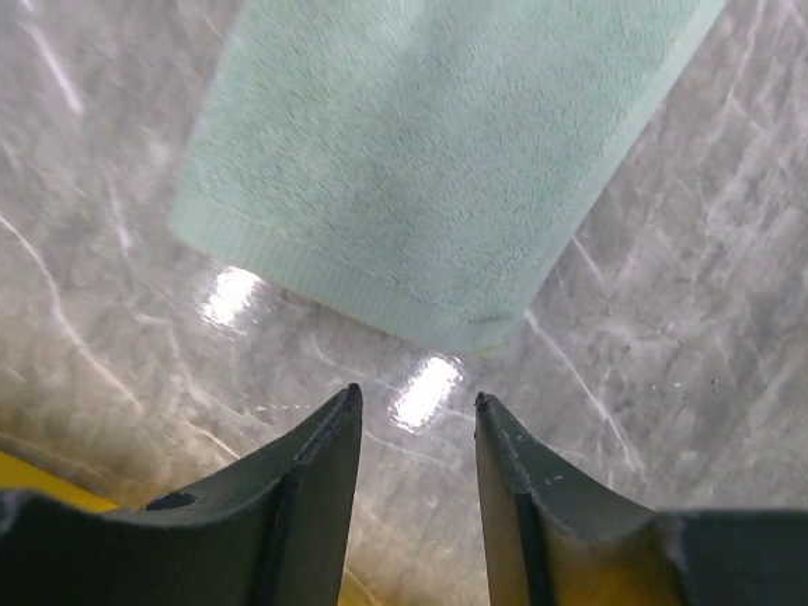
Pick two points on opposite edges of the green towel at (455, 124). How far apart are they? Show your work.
True size ≈ 13.2 cm
Opposite edges: (235, 29), (602, 187)
Size in pixels = √((602 - 235)² + (187 - 29)²) = 400 px
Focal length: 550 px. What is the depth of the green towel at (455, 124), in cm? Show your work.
Depth = focal length × true size / size in pixels = 550 × 13.2 / 400 = 18.1 cm
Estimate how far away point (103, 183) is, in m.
0.18
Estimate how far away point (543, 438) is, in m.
0.23
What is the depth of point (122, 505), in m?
0.22
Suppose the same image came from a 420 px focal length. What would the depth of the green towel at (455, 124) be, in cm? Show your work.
Depth = focal length × true size / size in pixels = 420 × 13.2 / 400 = 13.9 cm
